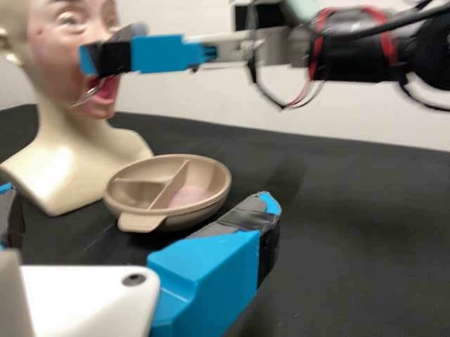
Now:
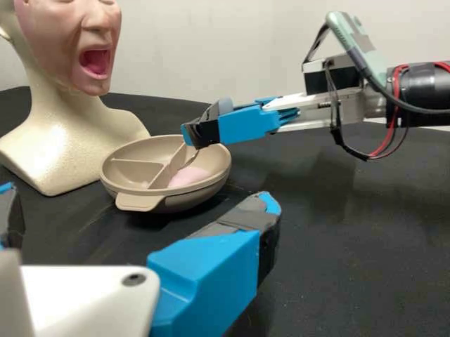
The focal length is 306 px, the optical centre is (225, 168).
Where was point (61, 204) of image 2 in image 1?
[65, 223]
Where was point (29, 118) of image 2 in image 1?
[37, 139]
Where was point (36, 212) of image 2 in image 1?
[41, 231]
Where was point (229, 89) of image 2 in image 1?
[230, 109]
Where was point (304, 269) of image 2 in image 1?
[300, 291]
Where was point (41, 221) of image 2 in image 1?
[46, 240]
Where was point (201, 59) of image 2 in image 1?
[203, 80]
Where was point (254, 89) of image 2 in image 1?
[255, 110]
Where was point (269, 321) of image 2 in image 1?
out of view
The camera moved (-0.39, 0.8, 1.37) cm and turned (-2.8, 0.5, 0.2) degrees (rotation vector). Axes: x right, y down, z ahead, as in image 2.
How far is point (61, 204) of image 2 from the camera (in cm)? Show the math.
Same point in image 1: (65, 223)
Lens distortion: small
Without the rotation = (65, 223) rotated by (2.8, -0.5, -0.2) degrees = (63, 208)
Shift in y = 208 - 204 = 4 px, too small to triangulate
Depth ≈ 42.8 cm
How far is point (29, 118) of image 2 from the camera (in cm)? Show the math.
Same point in image 1: (37, 139)
Lens distortion: small
Without the rotation = (37, 139) rotated by (2.8, -0.5, -0.2) degrees = (32, 124)
Shift in y = 124 - 118 = 6 px, too small to triangulate
Depth ≈ 48.3 cm
